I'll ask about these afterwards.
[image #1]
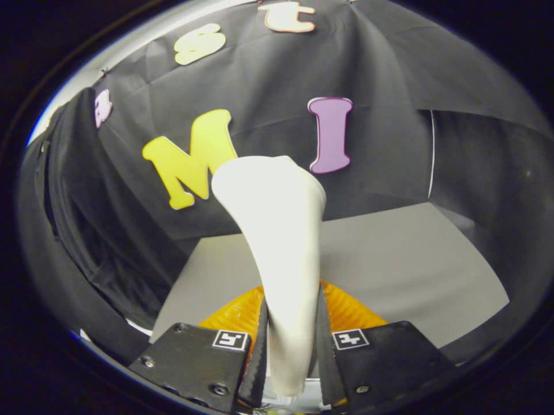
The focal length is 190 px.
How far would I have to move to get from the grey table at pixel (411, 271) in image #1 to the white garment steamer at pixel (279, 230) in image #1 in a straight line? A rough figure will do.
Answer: The distance from the grey table at pixel (411, 271) in image #1 to the white garment steamer at pixel (279, 230) in image #1 is 220 mm.
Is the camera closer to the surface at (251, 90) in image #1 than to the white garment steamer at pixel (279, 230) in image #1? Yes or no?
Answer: No
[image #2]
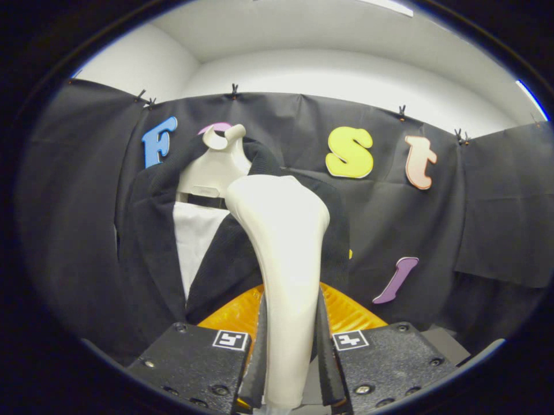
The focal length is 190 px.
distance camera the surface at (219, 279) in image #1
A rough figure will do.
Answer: Looking through the camera, the surface at (219, 279) in image #1 is about 291 mm away.
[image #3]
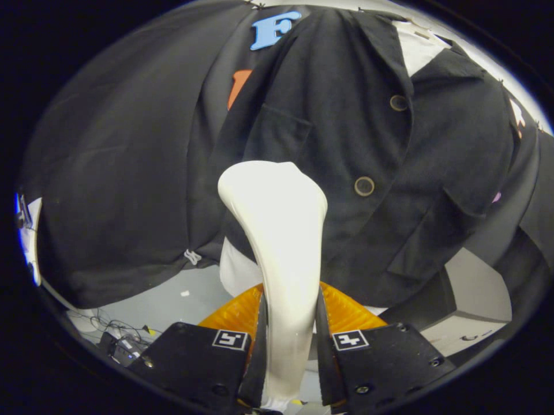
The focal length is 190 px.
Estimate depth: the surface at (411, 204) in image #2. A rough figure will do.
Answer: The distance from the camera to the surface at (411, 204) in image #2 is 600 mm.
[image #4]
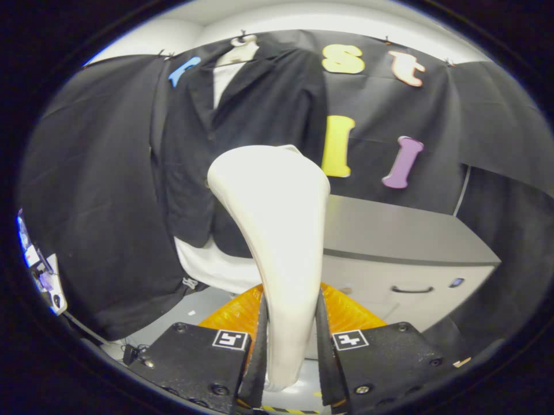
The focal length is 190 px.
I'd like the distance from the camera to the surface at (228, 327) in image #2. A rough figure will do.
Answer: Seen from the camera, the surface at (228, 327) in image #2 lies at a depth of 78 mm.
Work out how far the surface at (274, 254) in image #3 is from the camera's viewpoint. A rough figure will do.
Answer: The camera depth at the surface at (274, 254) in image #3 is 121 mm.
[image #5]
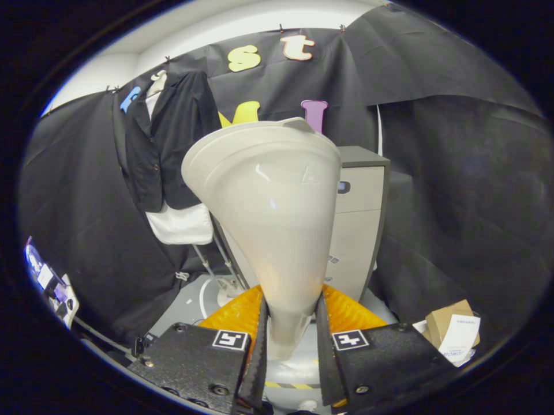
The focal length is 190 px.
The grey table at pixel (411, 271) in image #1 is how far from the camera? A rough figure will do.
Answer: Looking through the camera, the grey table at pixel (411, 271) in image #1 is about 204 mm away.
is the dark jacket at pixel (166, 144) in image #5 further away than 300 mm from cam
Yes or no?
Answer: Yes
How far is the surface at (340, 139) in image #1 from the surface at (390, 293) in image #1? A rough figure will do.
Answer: From the surface at (340, 139) in image #1 to the surface at (390, 293) in image #1 it is 540 mm.
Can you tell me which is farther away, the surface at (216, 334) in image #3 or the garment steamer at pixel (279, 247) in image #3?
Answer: Out of the surface at (216, 334) in image #3 and the garment steamer at pixel (279, 247) in image #3, the one further from the camera is the garment steamer at pixel (279, 247) in image #3.
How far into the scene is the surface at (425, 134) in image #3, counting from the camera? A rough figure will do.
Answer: The estimated depth of the surface at (425, 134) in image #3 from the camera is 145 mm.
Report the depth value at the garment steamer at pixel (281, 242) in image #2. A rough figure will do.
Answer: Measured from the camera, the garment steamer at pixel (281, 242) in image #2 is 123 mm away.
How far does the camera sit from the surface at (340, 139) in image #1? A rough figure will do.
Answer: The distance between the camera and the surface at (340, 139) in image #1 comes out to 562 mm.
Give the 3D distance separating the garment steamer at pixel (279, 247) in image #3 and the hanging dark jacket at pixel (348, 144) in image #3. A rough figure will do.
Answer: The distance from the garment steamer at pixel (279, 247) in image #3 to the hanging dark jacket at pixel (348, 144) in image #3 is 148 mm.
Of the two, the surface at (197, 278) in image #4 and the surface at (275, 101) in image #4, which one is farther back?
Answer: Of the pair the surface at (197, 278) in image #4 and the surface at (275, 101) in image #4, the one farther out is the surface at (197, 278) in image #4.
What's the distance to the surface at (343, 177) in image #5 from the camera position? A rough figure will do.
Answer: In camera coordinates, the surface at (343, 177) in image #5 has a depth of 464 mm.
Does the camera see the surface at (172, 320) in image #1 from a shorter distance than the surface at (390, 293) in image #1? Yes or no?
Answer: No
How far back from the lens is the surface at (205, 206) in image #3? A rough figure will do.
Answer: The surface at (205, 206) in image #3 is at a depth of 1139 mm.
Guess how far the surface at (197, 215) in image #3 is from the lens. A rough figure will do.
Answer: The distance between the camera and the surface at (197, 215) in image #3 comes out to 1164 mm.
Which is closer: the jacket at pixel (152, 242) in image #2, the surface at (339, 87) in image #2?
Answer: Comparing how far the jacket at pixel (152, 242) in image #2 and the surface at (339, 87) in image #2 are from the camera, the nearer is the jacket at pixel (152, 242) in image #2.
